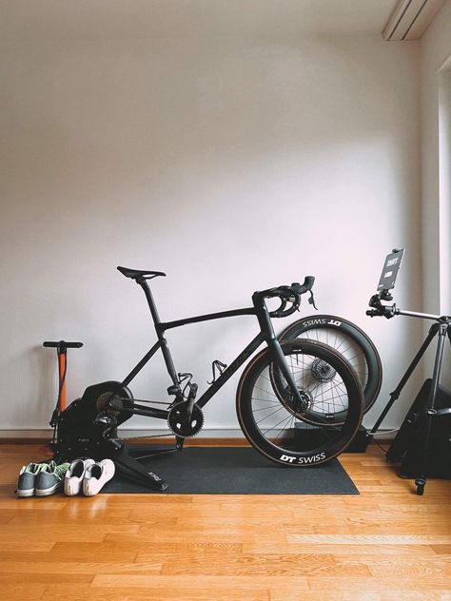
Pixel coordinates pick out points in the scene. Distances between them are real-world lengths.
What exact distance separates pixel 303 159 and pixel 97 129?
4.40 ft

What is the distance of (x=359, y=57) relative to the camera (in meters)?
3.12

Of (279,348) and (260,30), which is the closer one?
(279,348)

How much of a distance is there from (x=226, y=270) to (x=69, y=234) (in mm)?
1046

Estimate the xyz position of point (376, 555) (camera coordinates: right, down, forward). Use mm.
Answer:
(543, 919, 1764)

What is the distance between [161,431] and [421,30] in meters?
2.98

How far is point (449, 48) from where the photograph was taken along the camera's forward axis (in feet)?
8.75

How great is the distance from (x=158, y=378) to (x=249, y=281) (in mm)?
860

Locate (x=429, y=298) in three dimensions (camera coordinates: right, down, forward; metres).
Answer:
(1.25, -0.01, 3.00)

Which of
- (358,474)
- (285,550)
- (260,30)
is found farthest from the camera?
(260,30)

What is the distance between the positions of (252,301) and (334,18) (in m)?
1.79

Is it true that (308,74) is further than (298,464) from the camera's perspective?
Yes

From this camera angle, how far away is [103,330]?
125 inches

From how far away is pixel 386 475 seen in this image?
2.56 meters

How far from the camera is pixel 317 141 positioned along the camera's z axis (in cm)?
313

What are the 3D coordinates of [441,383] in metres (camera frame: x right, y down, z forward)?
(1.25, 0.48, 2.83)

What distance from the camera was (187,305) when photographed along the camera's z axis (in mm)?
3146

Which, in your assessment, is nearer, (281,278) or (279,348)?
(279,348)

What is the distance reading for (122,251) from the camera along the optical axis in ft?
10.4

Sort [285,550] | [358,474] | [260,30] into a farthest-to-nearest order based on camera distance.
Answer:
[260,30], [358,474], [285,550]

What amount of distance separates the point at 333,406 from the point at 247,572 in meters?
1.58

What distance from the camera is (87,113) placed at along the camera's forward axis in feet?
10.4

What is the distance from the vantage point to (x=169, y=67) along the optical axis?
3.17 meters
